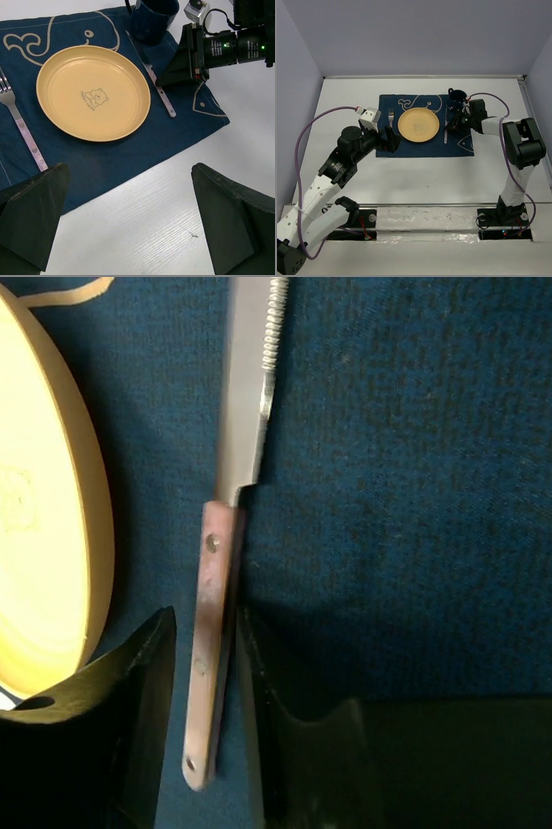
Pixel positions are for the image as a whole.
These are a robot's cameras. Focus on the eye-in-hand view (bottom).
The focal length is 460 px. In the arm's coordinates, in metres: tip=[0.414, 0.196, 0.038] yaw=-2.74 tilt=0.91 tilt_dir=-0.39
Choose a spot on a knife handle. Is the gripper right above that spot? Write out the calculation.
Knife handle: at (217, 611)
Going straight down, the gripper lands at: (205, 615)
Offset right in the image ~ 0.007 m
Offset up in the image ~ 0.004 m
Image right, in the arm's axes = (cos(yaw), sin(yaw)) = (cos(-2.74), sin(-2.74)) = (-0.920, -0.391)
Image up, in the arm's axes = (-sin(yaw), cos(yaw)) = (0.391, -0.920)
Move = offset right * image right + offset up * image up = 0.007 * (-0.920, -0.391) + 0.004 * (0.391, -0.920) = (-0.005, -0.006) m
New position = tip + move = (0.414, 0.196) + (-0.005, -0.006) = (0.409, 0.190) m
Distance to move = sqrt((-0.005)**2 + (-0.006)**2) = 0.008 m
Lined up (within 0.02 m)? 0.008 < 0.02, so yes
